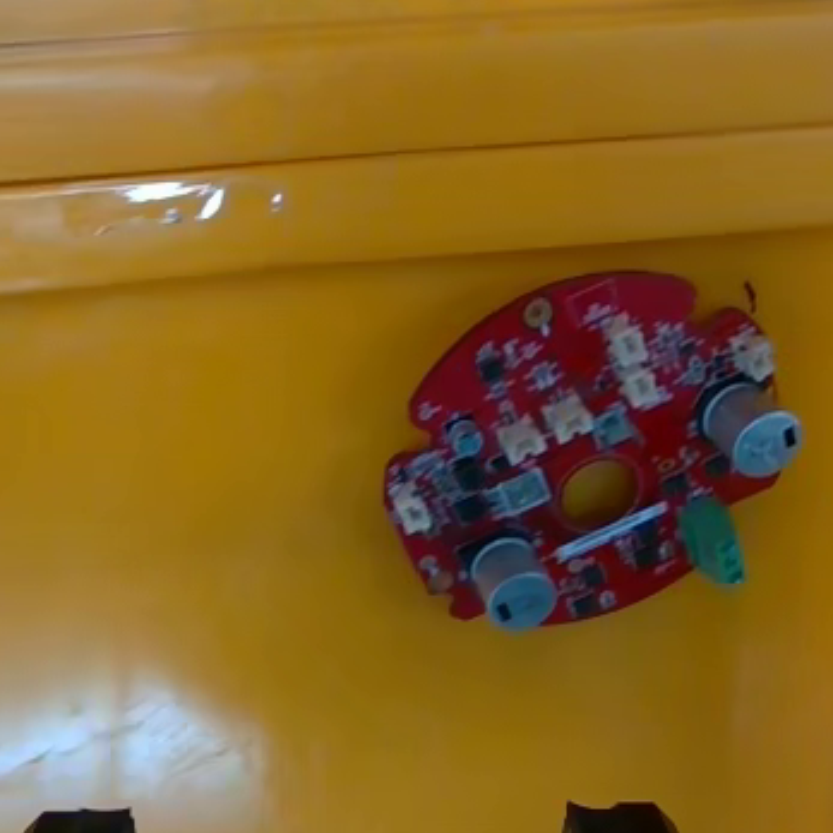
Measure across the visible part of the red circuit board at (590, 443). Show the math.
True span ≈ 9.1 cm
Edge pixels: (400, 538), (770, 354)
Span in pixels = sqrt((770 - 400)^2 + (538 - 354)^2) = 413 px
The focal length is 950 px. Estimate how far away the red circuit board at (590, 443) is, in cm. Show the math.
Distance = focal length * true span / span in pixels = 950 * 9.1 / 413 = 20.9 cm
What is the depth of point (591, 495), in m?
0.223
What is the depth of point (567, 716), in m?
0.250
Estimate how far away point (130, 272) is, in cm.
13.4
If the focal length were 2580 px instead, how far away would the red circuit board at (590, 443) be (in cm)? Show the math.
Distance = focal length * true span / span in pixels = 2580 * 9.1 / 413 = 56.8 cm
